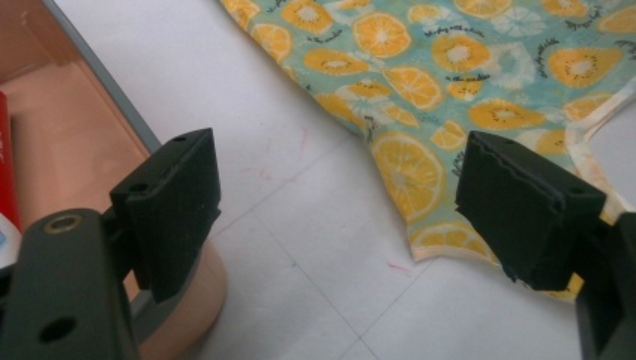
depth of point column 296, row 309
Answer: 15.9 cm
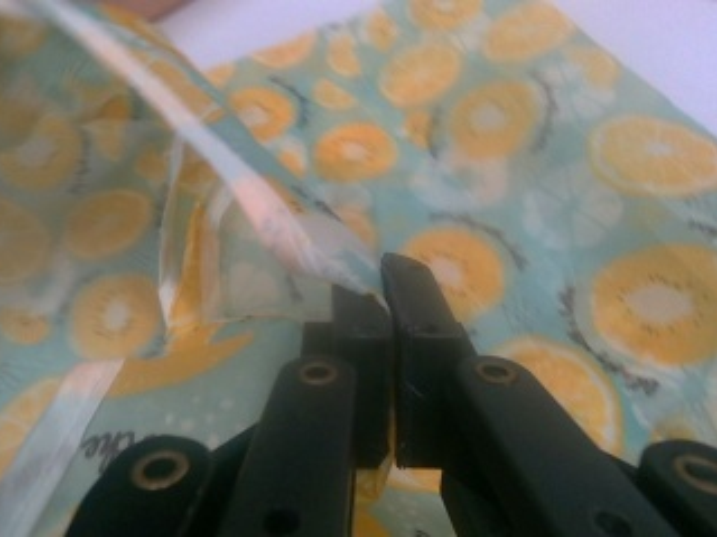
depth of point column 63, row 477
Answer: 18.0 cm
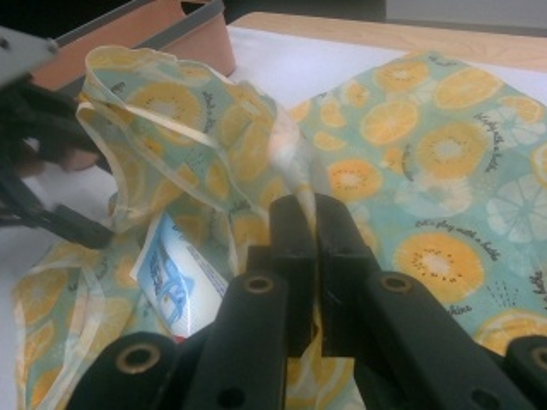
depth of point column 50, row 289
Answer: 25.4 cm
